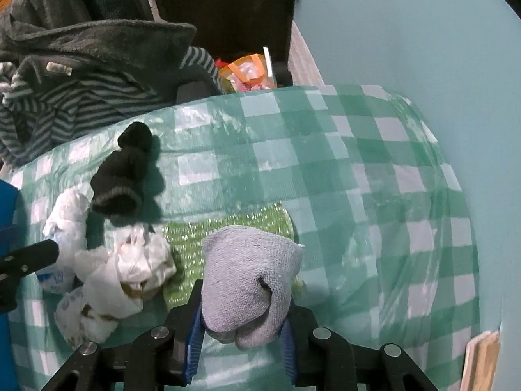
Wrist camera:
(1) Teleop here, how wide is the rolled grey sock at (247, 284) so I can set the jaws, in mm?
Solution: 37 millimeters
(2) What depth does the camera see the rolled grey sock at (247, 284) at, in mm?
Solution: 85 millimeters
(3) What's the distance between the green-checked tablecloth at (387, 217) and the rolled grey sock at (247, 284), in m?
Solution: 0.164 meters
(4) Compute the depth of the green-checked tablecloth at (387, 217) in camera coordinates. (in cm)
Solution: 18.5 centimeters
